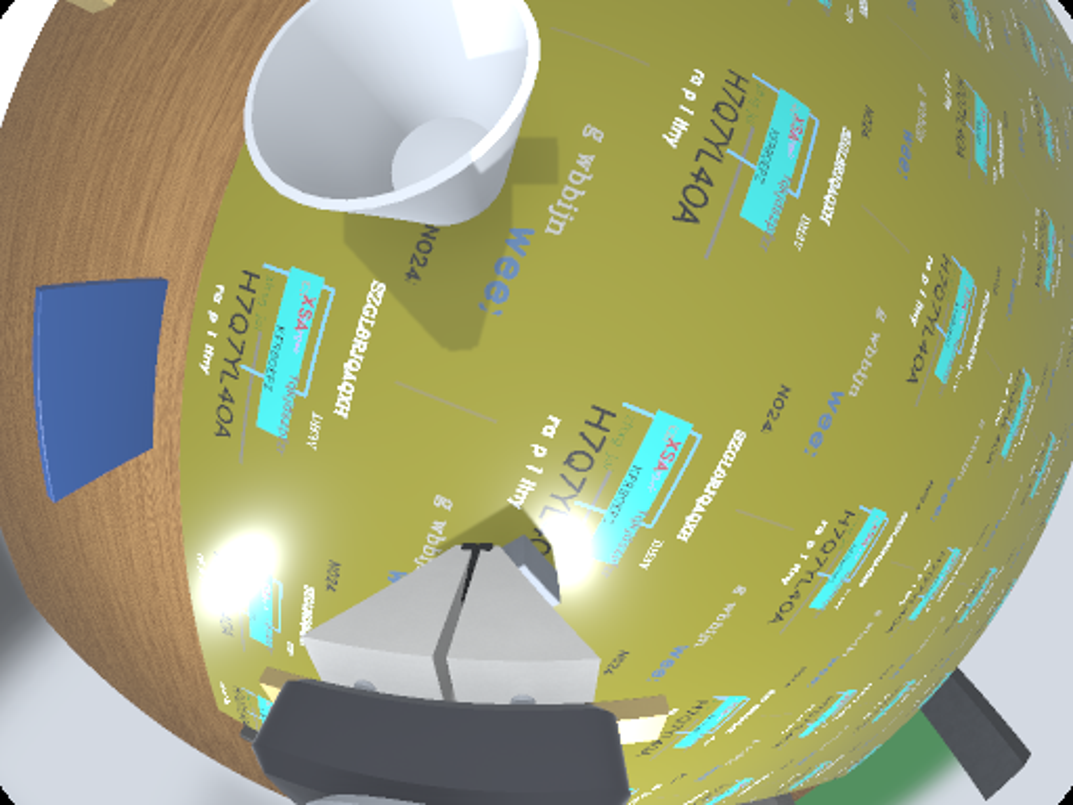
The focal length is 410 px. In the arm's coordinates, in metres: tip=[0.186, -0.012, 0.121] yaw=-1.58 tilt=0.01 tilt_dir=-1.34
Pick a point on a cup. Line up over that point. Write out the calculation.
Cup: at (392, 105)
Going straight down, the gripper lands at: (495, 471)
Offset right in the picture ≈ -0.043 m
Offset up in the picture ≈ 0.183 m
Picture right, in the arm's axes = (cos(yaw), sin(yaw)) = (cos(-1.58), sin(-1.58)) = (-0.009, -1.000)
Picture up, in the arm's axes = (-sin(yaw), cos(yaw)) = (1.000, -0.009)
Move = offset right × picture right + offset up × picture up = -0.043 × (-0.009, -1.000) + 0.183 × (1.000, -0.009) = (0.183, 0.041) m
Target = tip + move = (0.186, -0.012) + (0.183, 0.041) = (0.369, 0.029) m
Length of the move = √(0.183² + 0.041²) = 0.188 m
Lined up to begin with (within 0.02 m)? 0.188 ≥ 0.02, so no
